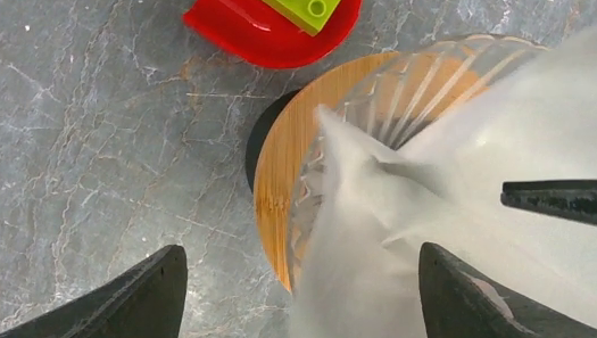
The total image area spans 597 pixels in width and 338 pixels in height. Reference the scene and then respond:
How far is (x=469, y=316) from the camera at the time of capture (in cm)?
10.0

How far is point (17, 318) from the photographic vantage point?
290 mm

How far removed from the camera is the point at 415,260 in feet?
0.431

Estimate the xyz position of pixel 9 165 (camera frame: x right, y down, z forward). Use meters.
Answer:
(-0.165, -0.002, 0.282)

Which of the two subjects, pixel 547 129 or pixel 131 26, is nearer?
pixel 547 129

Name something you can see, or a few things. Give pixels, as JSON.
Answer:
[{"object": "coffee filter", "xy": [522, 145]}, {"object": "dripper", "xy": [400, 99]}]

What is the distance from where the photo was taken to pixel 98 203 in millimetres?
292

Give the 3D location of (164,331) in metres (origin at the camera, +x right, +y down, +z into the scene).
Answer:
(-0.034, 0.041, 0.124)

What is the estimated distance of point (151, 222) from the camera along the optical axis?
0.298 meters

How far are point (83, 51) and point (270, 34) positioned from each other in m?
0.106

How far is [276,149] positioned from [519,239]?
0.268 feet

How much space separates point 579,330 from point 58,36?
28.7 centimetres

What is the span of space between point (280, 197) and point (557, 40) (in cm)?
26.6

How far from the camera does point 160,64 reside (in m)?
0.290

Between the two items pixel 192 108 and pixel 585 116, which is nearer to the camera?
pixel 585 116

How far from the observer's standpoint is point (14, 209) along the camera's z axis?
0.932 feet

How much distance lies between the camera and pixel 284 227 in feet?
0.529
